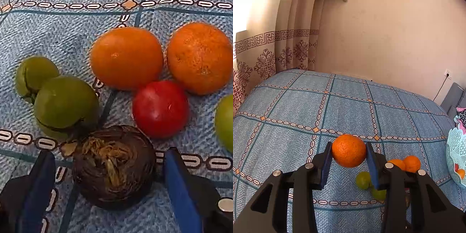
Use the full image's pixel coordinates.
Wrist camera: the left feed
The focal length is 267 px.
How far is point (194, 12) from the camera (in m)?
0.197
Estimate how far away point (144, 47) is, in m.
0.144
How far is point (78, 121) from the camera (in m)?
0.132
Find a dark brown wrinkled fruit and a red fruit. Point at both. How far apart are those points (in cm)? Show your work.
Dark brown wrinkled fruit: pixel (115, 167), depth ≈ 10.9 cm
Red fruit: pixel (160, 109), depth ≈ 12.5 cm
Offset in the image plane ≈ 3.2 cm
Depth offset = 12.5 - 10.9 = 1.6 cm
Total distance = √(offset in the image plane² + depth offset²) = √(3.2² + 1.6²) = 3.6 cm
